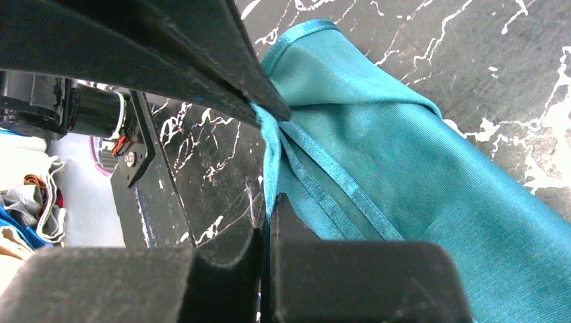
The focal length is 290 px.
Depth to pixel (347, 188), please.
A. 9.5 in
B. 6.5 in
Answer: B
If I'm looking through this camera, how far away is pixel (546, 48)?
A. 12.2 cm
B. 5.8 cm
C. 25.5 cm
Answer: A
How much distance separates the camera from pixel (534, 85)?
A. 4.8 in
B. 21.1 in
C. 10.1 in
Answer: A
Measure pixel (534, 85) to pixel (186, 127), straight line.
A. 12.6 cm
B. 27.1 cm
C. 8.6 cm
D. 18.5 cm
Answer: B
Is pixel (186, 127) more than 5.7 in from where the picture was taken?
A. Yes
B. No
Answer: A
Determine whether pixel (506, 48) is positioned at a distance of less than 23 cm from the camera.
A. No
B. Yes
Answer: B
